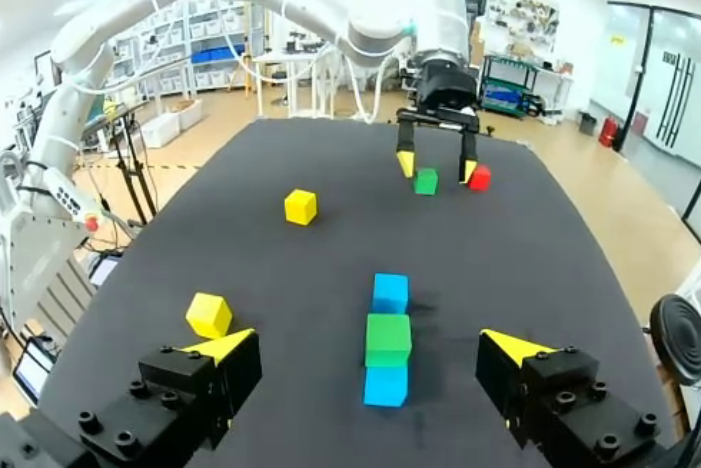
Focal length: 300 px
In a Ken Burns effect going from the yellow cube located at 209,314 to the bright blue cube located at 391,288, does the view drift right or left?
right
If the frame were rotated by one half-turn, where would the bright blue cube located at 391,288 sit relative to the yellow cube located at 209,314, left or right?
left
